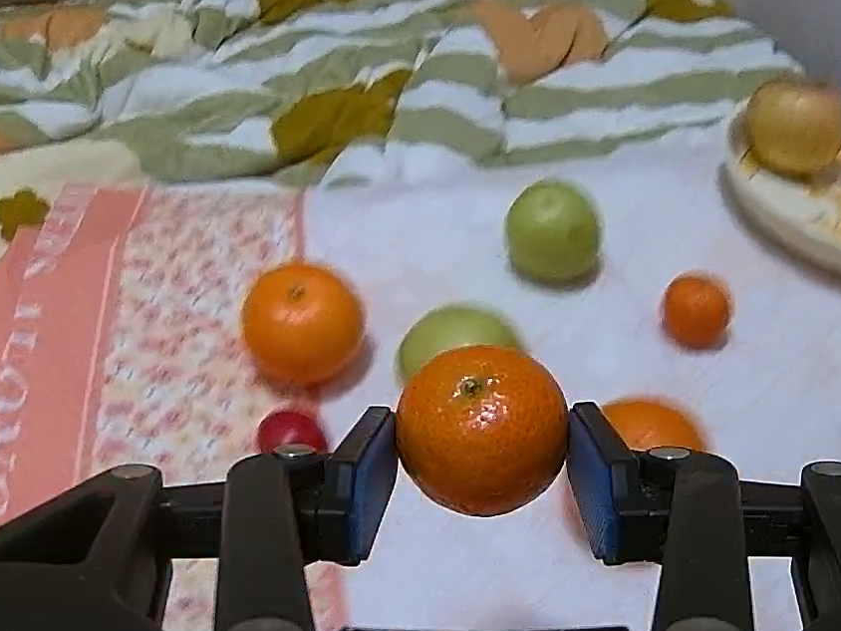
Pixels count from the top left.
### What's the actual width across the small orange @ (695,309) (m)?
I'd estimate 0.037 metres.

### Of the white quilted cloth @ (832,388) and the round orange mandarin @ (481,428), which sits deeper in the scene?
The white quilted cloth sits farther back.

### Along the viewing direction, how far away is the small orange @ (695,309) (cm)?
The depth is 35.4 centimetres.

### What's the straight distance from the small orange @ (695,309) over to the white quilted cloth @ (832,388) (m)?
Best guess: 0.084 metres.

